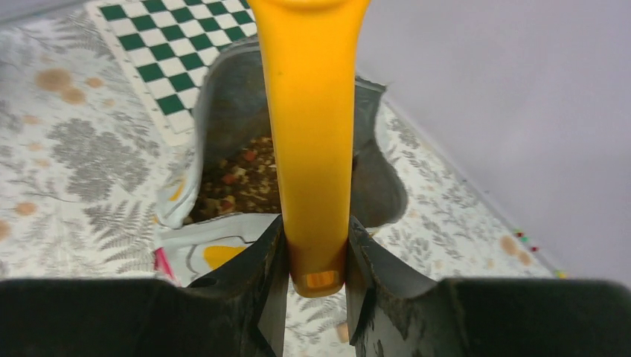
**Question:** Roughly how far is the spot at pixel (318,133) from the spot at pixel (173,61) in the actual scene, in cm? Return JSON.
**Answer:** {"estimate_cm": 59.0}

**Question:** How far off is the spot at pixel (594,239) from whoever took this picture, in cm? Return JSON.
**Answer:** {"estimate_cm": 57.2}

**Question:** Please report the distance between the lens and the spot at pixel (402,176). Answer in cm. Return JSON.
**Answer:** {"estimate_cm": 62.7}

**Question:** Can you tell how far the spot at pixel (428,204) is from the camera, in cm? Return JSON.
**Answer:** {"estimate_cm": 61.9}

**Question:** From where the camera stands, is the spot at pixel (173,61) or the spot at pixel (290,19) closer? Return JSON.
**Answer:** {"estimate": "spot at pixel (290,19)"}

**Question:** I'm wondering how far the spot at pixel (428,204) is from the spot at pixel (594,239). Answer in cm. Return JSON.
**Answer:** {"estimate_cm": 29.5}

